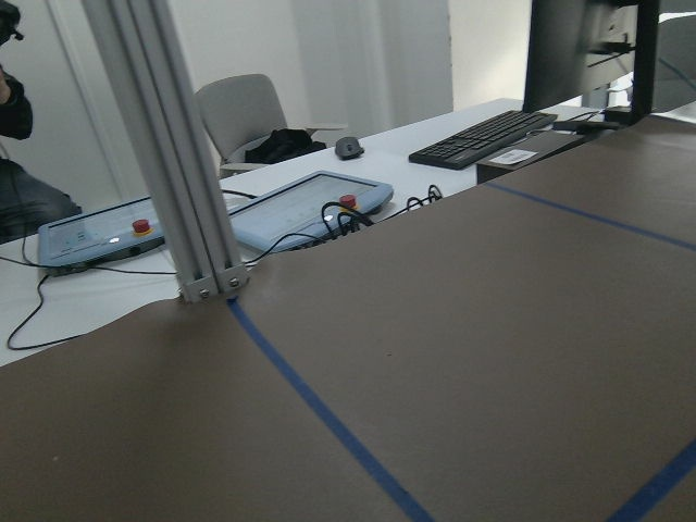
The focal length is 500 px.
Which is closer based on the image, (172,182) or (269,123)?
(172,182)

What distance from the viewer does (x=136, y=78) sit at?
0.411 metres

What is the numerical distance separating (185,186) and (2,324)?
1.566 feet

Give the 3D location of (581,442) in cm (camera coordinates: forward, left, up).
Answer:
(31.3, -14.5, -11.1)

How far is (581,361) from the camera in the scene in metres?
0.374

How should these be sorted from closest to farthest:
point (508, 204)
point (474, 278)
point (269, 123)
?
point (474, 278), point (508, 204), point (269, 123)

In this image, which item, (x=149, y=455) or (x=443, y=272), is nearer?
(x=149, y=455)

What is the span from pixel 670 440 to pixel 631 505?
0.190 feet

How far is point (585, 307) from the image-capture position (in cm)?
43.1

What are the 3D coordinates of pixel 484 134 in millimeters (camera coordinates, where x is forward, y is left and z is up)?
(1142, -308, 291)

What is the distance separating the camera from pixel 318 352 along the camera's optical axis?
1.380 feet

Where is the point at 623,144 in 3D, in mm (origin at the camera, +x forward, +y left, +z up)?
(769, -421, 182)

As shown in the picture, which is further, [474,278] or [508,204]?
[508,204]

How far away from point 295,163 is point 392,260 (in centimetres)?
71.2

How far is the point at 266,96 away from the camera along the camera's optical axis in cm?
203.8

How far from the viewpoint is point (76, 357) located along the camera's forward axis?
0.458m

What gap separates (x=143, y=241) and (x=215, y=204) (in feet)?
1.488

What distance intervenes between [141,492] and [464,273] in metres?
0.336

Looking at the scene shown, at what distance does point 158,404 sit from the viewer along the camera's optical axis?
0.389 metres

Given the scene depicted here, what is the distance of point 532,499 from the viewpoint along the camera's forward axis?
28.2cm

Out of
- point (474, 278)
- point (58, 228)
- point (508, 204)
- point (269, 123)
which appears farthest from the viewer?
point (269, 123)

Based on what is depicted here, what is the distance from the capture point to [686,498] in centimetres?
27.1

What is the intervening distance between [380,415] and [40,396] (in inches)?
11.12
